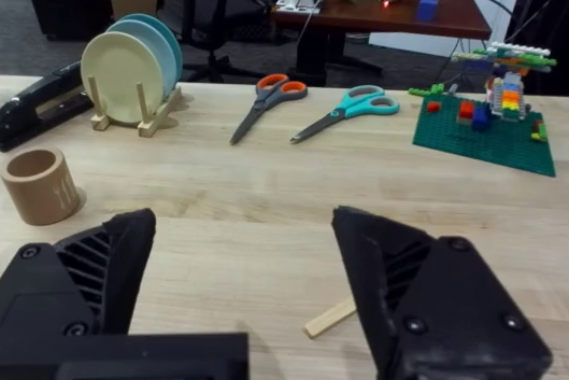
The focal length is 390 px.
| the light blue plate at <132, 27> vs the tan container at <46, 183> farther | The light blue plate. |
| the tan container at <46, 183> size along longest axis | 3 inches. |
